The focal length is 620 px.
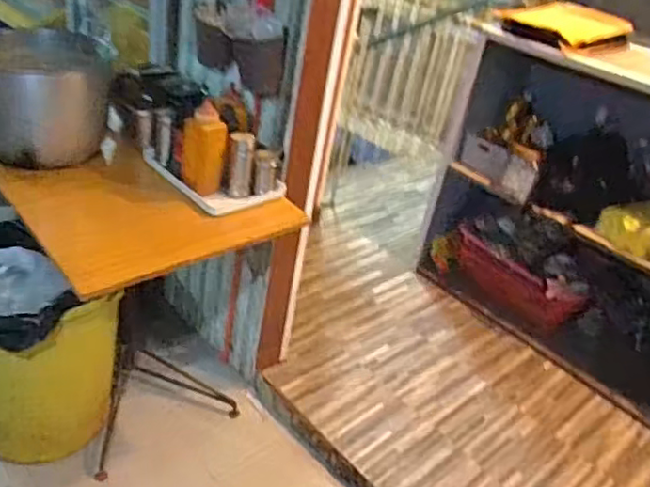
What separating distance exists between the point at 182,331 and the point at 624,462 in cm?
143.1

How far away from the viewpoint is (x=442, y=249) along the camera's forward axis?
2.474 metres

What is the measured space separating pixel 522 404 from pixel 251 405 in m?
0.847

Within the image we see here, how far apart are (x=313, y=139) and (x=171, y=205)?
392 millimetres

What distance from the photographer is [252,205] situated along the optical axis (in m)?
1.462

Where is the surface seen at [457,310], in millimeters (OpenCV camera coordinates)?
(483, 243, 2389)

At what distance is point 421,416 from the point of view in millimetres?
1953

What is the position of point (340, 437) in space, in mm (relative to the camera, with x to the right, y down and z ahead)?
(40, 549, 1833)

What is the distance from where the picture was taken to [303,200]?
5.405 feet

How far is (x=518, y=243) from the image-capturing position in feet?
7.683

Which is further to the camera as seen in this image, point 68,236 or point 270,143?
point 270,143

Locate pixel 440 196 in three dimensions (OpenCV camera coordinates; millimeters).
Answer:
(431, -184, 2401)

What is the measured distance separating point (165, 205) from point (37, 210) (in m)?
0.294

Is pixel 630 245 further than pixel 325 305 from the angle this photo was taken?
No

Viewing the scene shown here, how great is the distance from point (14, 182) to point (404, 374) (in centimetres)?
131.3

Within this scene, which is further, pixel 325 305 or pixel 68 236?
pixel 325 305

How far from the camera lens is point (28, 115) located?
1.399 m

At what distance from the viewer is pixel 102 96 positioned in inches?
59.85

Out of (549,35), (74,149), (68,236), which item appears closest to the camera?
(68,236)

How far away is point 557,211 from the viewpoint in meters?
2.094

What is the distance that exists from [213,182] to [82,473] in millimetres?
824

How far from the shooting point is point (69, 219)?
4.556ft

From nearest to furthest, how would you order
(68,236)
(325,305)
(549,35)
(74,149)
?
1. (68,236)
2. (74,149)
3. (549,35)
4. (325,305)
